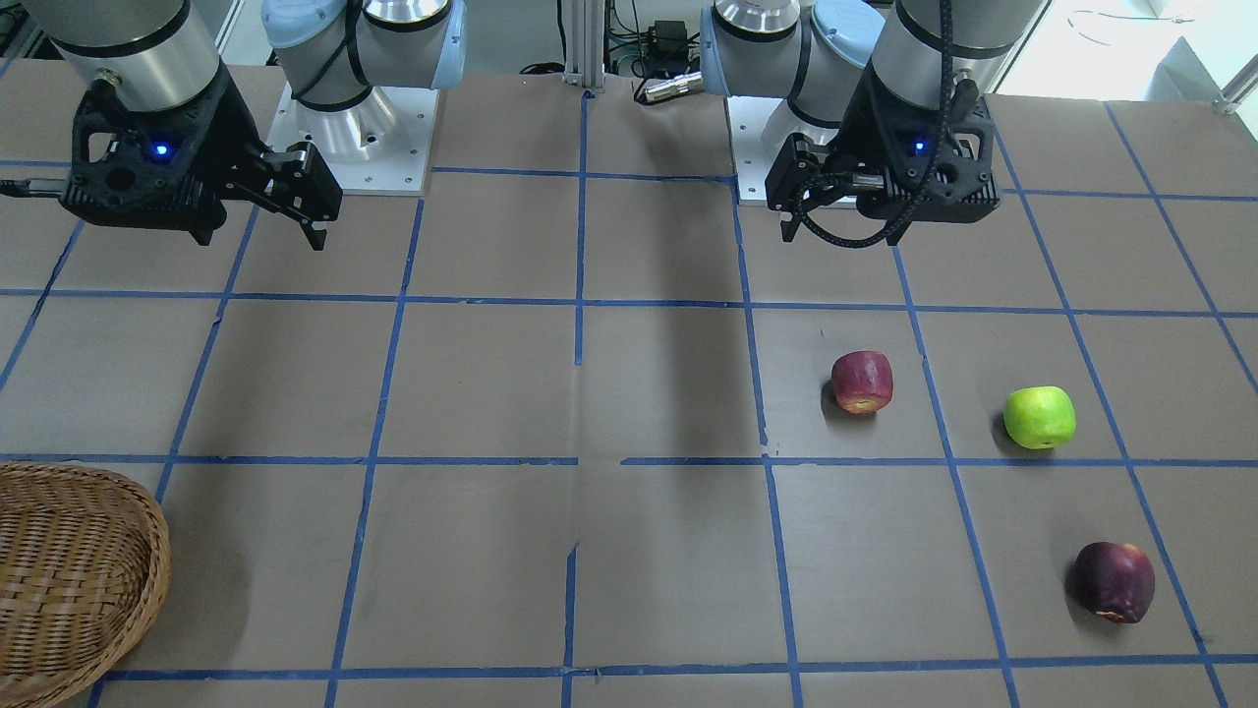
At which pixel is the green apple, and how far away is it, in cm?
(1035, 417), 84.0 cm
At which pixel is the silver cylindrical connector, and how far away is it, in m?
(683, 84), 1.172 m
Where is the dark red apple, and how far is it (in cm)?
(1115, 581), 74.6 cm
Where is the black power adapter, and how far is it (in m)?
(666, 55), 2.224 m
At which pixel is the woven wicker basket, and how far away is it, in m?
(85, 555), 0.752 m
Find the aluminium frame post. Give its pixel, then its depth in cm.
(583, 59), 114.9 cm
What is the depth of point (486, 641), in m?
0.74
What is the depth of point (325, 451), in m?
0.84
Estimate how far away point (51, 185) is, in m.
0.40
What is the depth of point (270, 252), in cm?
99.0
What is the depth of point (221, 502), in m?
0.80
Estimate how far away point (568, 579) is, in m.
0.78
